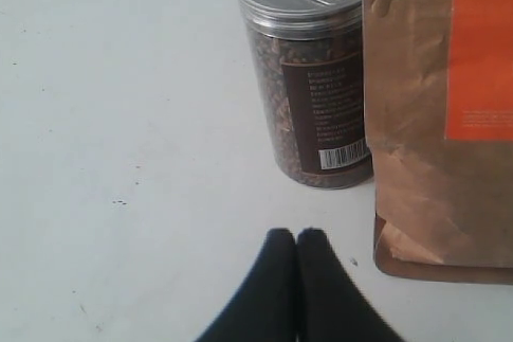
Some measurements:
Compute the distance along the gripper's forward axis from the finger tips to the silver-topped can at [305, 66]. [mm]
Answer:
About 137 mm, forward only.
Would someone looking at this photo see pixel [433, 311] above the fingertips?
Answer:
No.
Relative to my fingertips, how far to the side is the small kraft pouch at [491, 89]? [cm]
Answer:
Best guess: 7.2 cm to the right.
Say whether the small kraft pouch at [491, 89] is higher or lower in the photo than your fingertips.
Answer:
The small kraft pouch at [491, 89] is higher in the photo.
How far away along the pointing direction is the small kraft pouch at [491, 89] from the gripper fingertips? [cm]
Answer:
8.2 cm.
